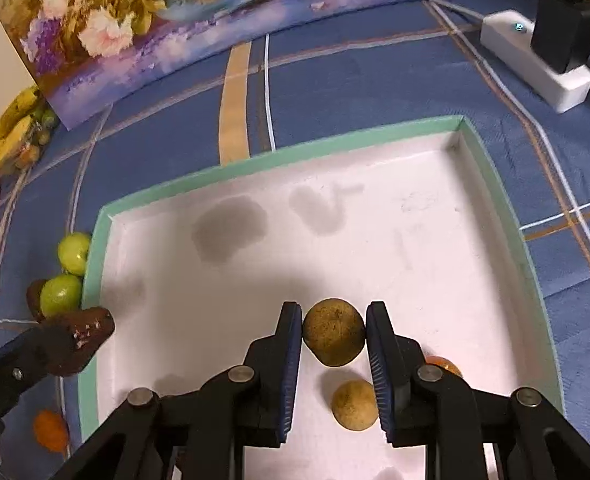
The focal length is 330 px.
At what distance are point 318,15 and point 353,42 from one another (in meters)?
0.076

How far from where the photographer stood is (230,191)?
23.8 centimetres

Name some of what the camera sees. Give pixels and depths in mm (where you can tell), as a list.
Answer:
- small orange (50, 429)
- round brown fruit (334, 332): 112 mm

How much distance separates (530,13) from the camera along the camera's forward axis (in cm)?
24.3

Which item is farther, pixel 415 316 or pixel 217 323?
pixel 217 323

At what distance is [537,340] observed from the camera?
129 mm

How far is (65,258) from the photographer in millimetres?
241

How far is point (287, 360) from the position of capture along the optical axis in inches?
3.41

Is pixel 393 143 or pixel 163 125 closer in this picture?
pixel 393 143

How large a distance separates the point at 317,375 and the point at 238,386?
111mm

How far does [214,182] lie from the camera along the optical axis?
0.231 m

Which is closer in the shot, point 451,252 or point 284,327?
point 284,327

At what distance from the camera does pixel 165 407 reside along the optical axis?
0.071 metres

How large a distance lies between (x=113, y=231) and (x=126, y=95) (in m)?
0.233

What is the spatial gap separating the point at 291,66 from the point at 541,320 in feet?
0.945

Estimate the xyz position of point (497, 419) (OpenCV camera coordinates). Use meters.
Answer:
(0.046, 0.043, 0.059)

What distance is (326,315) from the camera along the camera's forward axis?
0.379ft

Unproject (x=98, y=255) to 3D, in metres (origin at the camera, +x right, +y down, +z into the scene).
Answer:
(-0.160, 0.014, 0.235)
